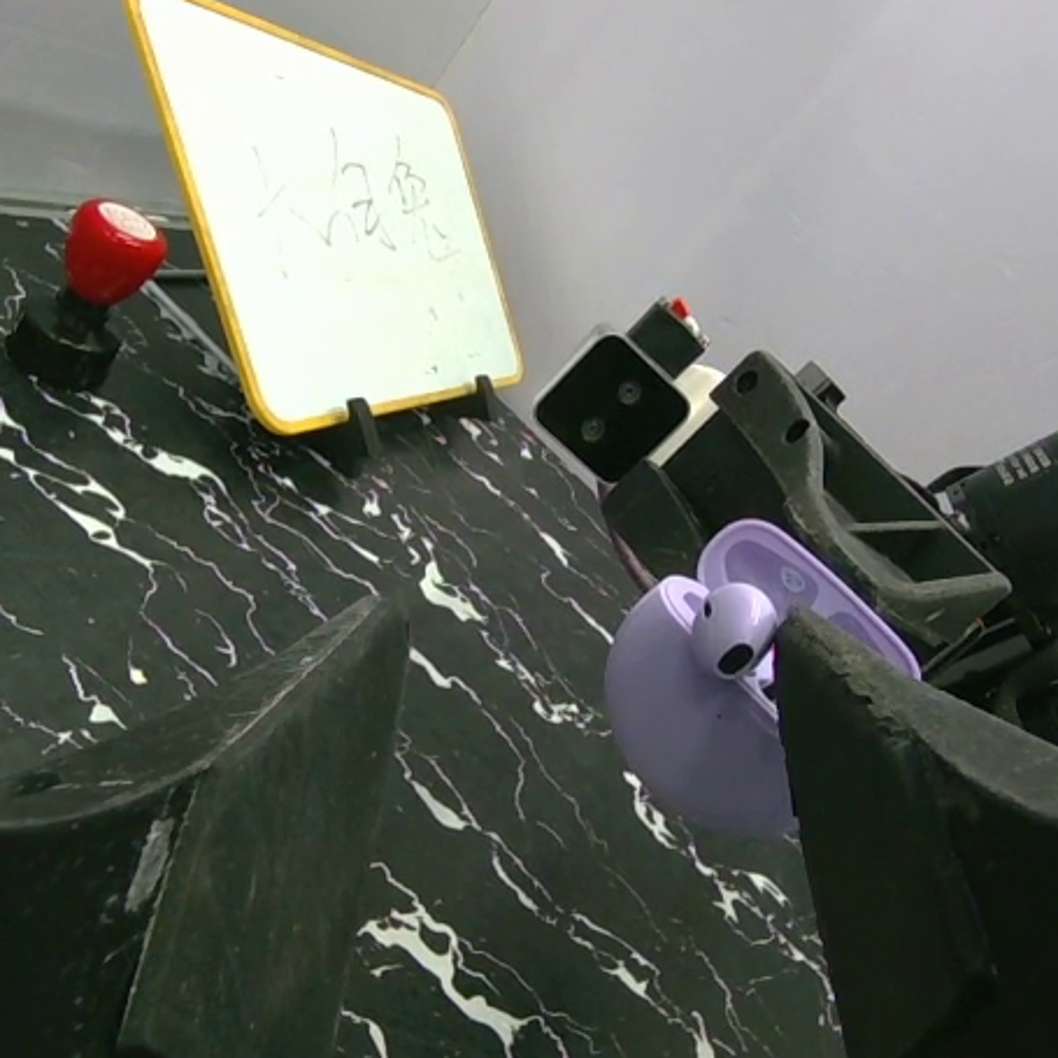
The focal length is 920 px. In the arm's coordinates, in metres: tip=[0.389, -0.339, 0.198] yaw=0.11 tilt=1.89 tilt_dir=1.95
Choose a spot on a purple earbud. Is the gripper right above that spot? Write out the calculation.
Purple earbud: pixel (733, 633)
Spot straight below the gripper: below the picture
Offset right in the picture ≈ 0.022 m
Offset up in the picture ≈ 0.004 m
Picture right, in the arm's axes = (cos(yaw), sin(yaw)) = (cos(0.11), sin(0.11)) = (0.994, 0.110)
Picture up, in the arm's axes = (-sin(yaw), cos(yaw)) = (-0.110, 0.994)
Move = offset right × picture right + offset up × picture up = 0.022 × (0.994, 0.110) + 0.004 × (-0.110, 0.994) = (0.021, 0.006) m
Target = tip + move = (0.389, -0.339) + (0.021, 0.006) = (0.410, -0.333) m
Length of the move = √(0.021² + 0.006²) = 0.022 m
Lined up (within 0.02 m)? 0.022 ≥ 0.02, so no
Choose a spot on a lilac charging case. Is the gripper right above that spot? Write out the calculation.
Lilac charging case: pixel (696, 735)
Spot straight below the gripper: below the picture
Offset right in the picture ≈ 0.029 m
Offset up in the picture ≈ -0.001 m
Picture right, in the arm's axes = (cos(yaw), sin(yaw)) = (cos(0.11), sin(0.11)) = (0.994, 0.110)
Picture up, in the arm's axes = (-sin(yaw), cos(yaw)) = (-0.110, 0.994)
Move = offset right × picture right + offset up × picture up = 0.029 × (0.994, 0.110) + (-0.001) × (-0.110, 0.994) = (0.029, 0.002) m
Target = tip + move = (0.389, -0.339) + (0.029, 0.002) = (0.418, -0.337) m
Length of the move = √(0.029² + 0.002²) = 0.029 m
Lined up (within 0.02 m)? 0.029 ≥ 0.02, so no
